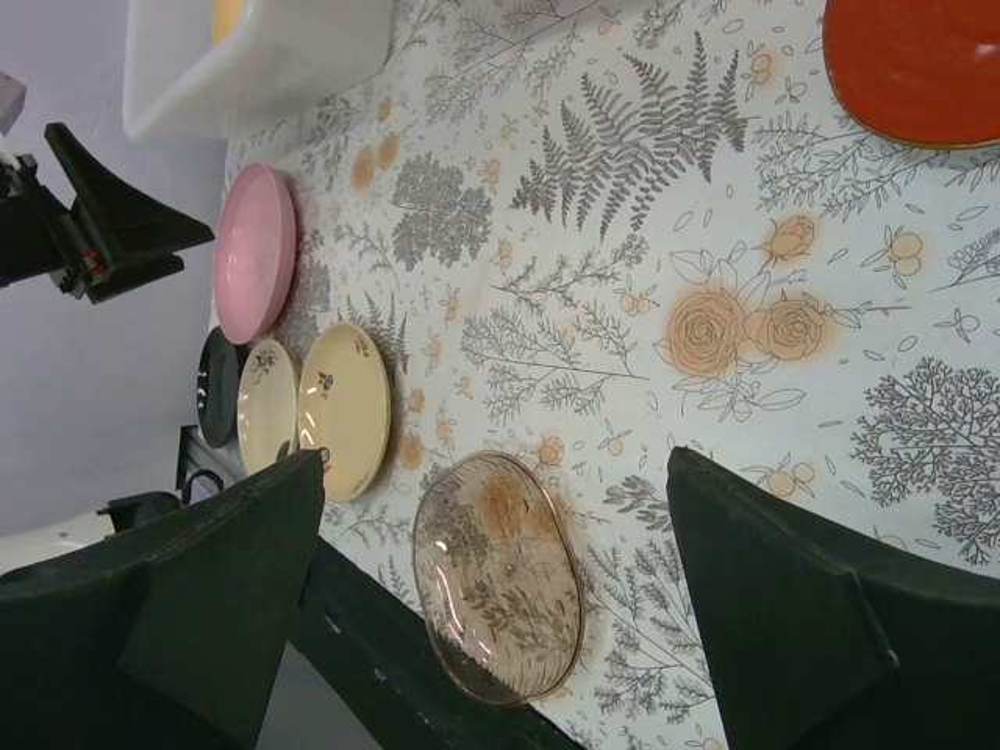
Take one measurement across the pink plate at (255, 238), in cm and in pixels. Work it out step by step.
Physical size: about 19.0 cm
Edges: (254, 163), (254, 336)
Size in the image = 336 - 163 = 173 px
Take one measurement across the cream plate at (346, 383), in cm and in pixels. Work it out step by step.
Physical size: about 15.1 cm
Edges: (344, 322), (344, 500)
Size in the image = 500 - 322 = 178 px
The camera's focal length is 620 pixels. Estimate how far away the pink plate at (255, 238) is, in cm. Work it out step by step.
Depth = focal length * physical size / size in the image = 620 * 19.0 / 173 = 68.1 cm
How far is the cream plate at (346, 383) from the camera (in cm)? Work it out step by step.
Depth = focal length * physical size / size in the image = 620 * 15.1 / 178 = 52.6 cm
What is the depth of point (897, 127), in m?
0.221
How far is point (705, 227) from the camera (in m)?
0.294
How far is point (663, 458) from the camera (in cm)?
30.7
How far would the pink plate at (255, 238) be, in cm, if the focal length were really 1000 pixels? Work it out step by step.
Depth = focal length * physical size / size in the image = 1000 * 19.0 / 173 = 109.8 cm
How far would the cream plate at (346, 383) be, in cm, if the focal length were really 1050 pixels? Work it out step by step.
Depth = focal length * physical size / size in the image = 1050 * 15.1 / 178 = 89.1 cm
